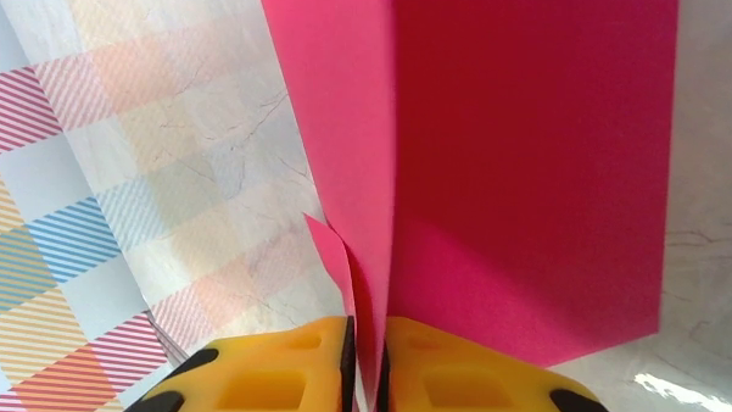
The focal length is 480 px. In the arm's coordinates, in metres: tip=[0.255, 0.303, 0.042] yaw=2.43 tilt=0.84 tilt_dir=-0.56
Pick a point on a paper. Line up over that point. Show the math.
Paper: at (520, 109)
Going straight down, the gripper lands at: (433, 284)
Gap right in the picture: about 0.009 m
Gap up in the picture: about 0.045 m
Picture right, in the arm's axes = (cos(yaw), sin(yaw)) = (cos(2.43), sin(2.43)) = (-0.757, 0.653)
Picture up, in the arm's axes = (-sin(yaw), cos(yaw)) = (-0.653, -0.757)
Move = gap right * picture right + gap up * picture up = 0.009 * (-0.757, 0.653) + 0.045 * (-0.653, -0.757) = (-0.036, -0.028) m
Goal = tip + move = (0.255, 0.303) + (-0.036, -0.028) = (0.219, 0.275) m
Length of the move = sqrt((-0.036)^2 + (-0.028)^2) = 0.046 m
Lined up before the move (within 0.02 m)? 0.046 >= 0.02, so no
